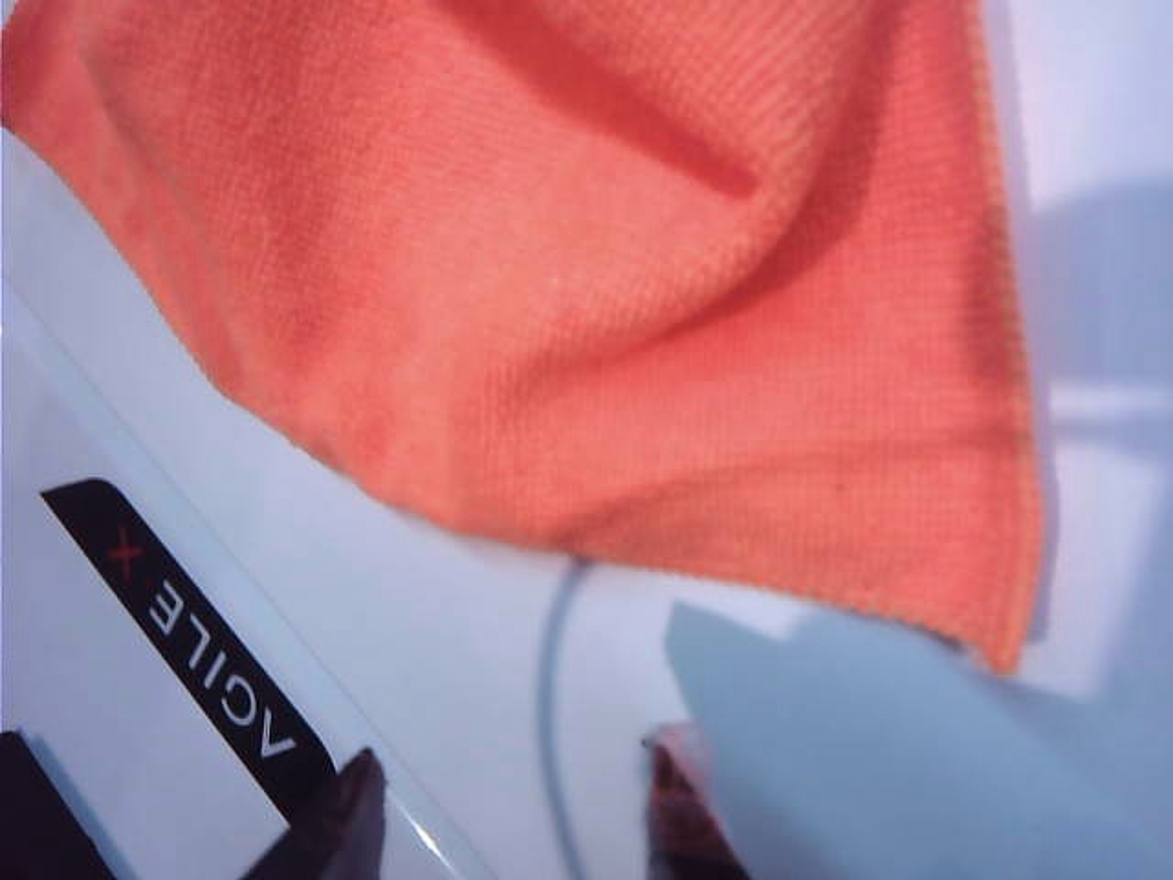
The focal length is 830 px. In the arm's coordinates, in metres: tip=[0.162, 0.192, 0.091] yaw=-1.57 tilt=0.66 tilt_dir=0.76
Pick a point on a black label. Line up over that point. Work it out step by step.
Black label: pixel (193, 626)
Going straight down, the gripper lands at: (715, 620)
Error right in the picture ≈ -0.145 m
Error up in the picture ≈ -0.026 m
Picture right, in the arm's axes = (cos(yaw), sin(yaw)) = (cos(-1.57), sin(-1.57)) = (0.001, -1.000)
Picture up, in the arm's axes = (-sin(yaw), cos(yaw)) = (1.000, 0.001)
Move = error right * picture right + error up * picture up = -0.145 * (0.001, -1.000) + (-0.026) * (1.000, 0.001) = (-0.026, 0.145) m
New position = tip + move = (0.162, 0.192) + (-0.026, 0.145) = (0.136, 0.337) m
Length of the move = sqrt((-0.026)^2 + 0.145^2) = 0.147 m
Lined up already (within 0.02 m)? 0.147 >= 0.02, so no
